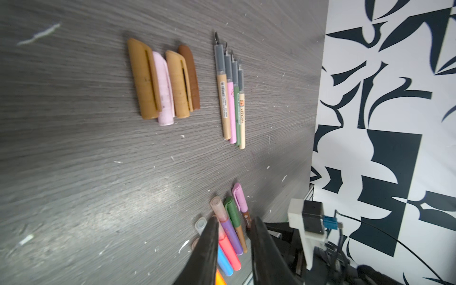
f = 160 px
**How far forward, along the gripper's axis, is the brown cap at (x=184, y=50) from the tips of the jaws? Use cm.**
That'd be 11.0 cm.

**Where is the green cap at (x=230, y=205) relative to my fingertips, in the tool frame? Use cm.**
Move 0.3 cm left, 10.8 cm down and 11.1 cm forward.

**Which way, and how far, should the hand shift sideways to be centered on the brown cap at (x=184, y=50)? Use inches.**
Roughly 1.8 in left.

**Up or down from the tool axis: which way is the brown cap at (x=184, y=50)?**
For pointing at the brown cap at (x=184, y=50), the required vertical shift in gripper coordinates is up.

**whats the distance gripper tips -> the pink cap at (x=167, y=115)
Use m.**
Close to 0.105 m.

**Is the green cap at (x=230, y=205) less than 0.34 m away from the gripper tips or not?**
Yes

